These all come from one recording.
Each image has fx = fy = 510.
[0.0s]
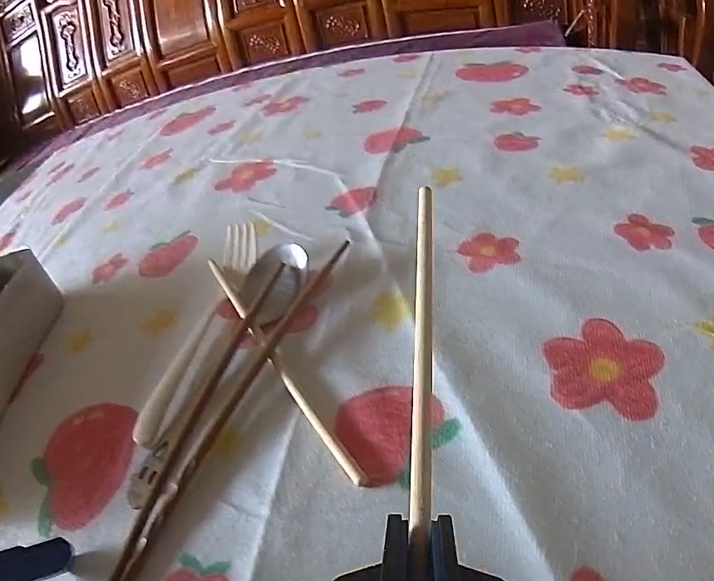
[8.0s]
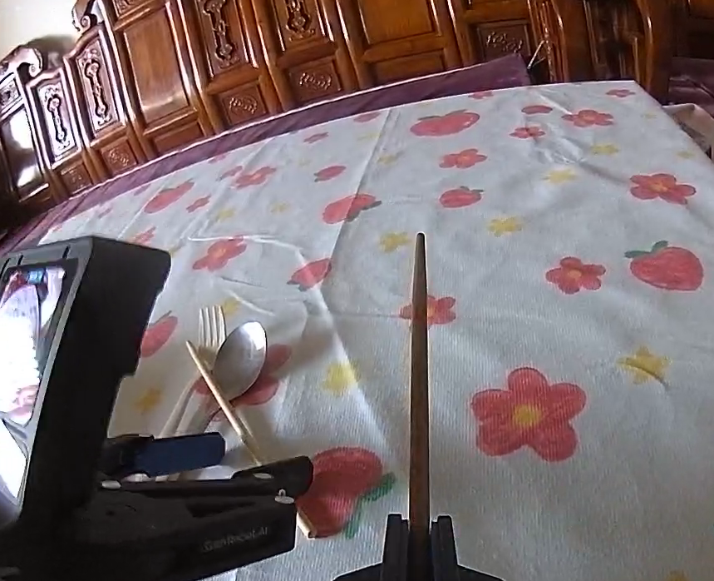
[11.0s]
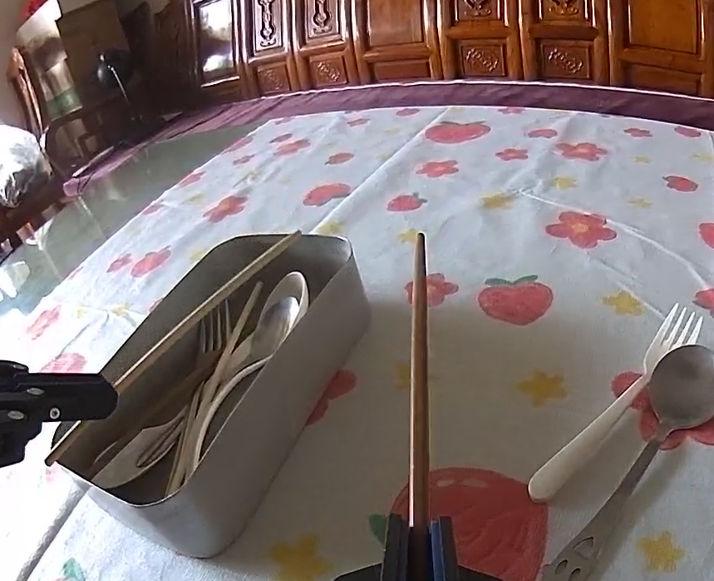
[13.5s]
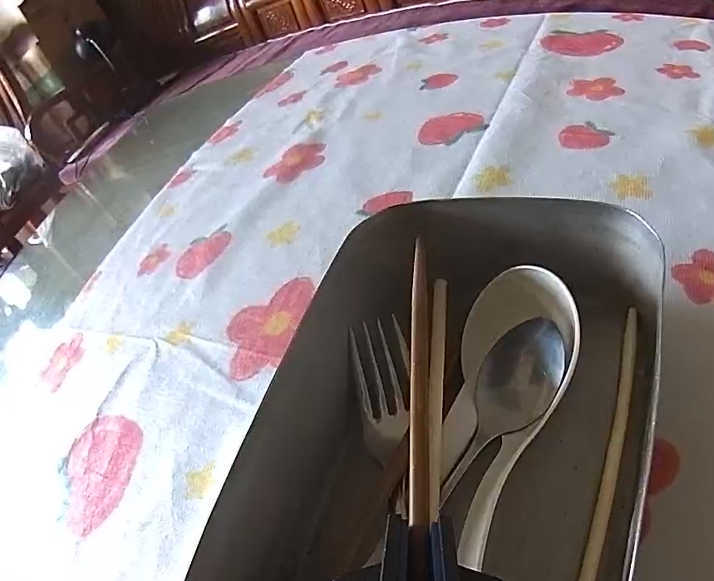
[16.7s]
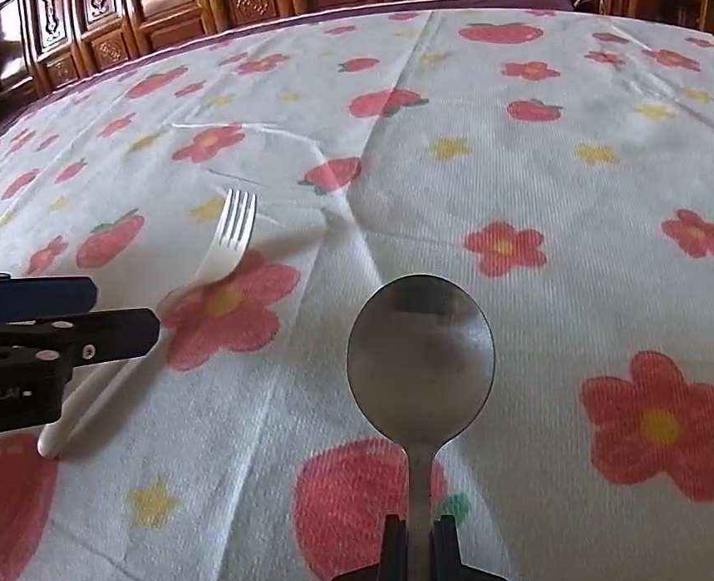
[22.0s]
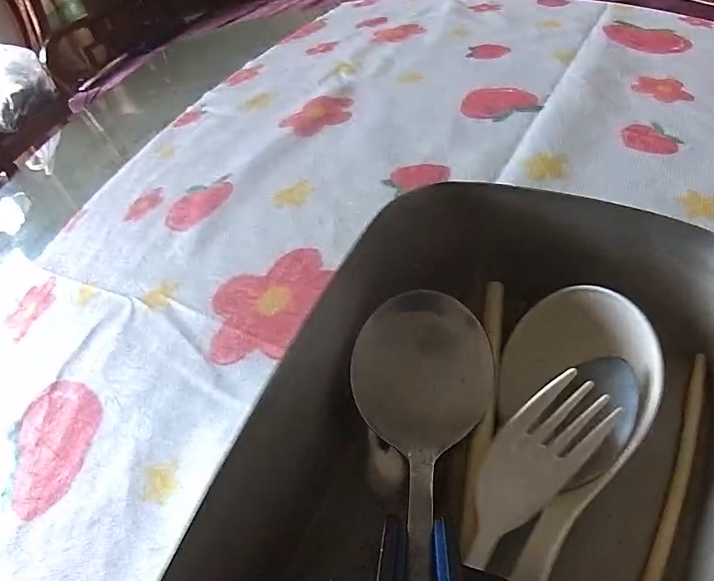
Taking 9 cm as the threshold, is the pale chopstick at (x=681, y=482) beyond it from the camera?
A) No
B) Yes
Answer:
B)
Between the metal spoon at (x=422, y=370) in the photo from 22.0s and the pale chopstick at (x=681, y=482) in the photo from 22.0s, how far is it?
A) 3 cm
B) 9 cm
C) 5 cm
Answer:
B)
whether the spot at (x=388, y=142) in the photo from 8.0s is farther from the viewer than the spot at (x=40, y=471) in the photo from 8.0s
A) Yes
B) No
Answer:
A)
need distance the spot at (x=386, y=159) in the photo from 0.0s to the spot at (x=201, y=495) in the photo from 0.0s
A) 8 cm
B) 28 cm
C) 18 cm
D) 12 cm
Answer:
B)
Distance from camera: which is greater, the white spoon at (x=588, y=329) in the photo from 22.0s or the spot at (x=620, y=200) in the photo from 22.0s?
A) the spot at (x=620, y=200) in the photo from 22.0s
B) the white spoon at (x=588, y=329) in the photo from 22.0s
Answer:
A)
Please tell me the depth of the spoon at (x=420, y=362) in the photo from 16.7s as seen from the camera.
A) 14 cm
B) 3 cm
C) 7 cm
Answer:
A)
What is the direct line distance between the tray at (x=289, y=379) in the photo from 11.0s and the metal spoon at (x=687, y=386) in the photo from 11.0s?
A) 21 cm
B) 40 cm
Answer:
A)
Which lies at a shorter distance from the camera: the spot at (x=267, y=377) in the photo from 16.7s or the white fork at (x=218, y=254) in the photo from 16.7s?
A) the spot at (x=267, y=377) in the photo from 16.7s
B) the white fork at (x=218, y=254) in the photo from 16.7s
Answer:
A)
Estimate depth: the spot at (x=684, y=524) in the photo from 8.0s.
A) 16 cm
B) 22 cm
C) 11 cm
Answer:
A)
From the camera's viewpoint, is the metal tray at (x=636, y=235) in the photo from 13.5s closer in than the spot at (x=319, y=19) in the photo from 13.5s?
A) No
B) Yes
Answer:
B)
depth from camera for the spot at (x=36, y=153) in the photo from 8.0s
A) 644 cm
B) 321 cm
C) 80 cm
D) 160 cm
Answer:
D)
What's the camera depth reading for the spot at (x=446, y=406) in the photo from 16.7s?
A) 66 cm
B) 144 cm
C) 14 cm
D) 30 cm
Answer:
C)
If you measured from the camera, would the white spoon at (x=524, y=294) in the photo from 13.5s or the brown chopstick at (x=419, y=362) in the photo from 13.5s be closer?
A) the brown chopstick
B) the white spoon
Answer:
A)
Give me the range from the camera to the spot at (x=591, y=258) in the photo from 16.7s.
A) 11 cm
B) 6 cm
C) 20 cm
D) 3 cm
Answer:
C)
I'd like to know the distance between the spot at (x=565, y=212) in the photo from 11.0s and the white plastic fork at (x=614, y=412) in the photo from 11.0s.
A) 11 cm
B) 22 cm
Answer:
B)
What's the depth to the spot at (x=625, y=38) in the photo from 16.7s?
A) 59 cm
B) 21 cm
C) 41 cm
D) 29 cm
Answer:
C)
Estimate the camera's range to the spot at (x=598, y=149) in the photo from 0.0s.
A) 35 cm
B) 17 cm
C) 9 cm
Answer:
A)
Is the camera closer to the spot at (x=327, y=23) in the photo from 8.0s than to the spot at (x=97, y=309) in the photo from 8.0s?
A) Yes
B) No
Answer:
B)
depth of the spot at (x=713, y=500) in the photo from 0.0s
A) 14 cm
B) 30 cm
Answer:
A)
